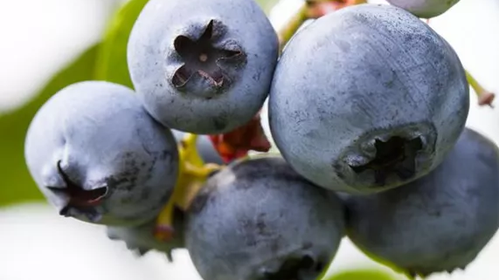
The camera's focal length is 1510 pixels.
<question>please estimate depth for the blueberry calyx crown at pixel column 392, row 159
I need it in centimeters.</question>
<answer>It's 12.0 cm away.</answer>
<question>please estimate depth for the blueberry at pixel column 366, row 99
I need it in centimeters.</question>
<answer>It's 11.7 cm away.</answer>
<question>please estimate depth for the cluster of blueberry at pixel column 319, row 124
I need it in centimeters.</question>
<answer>It's 11.8 cm away.</answer>
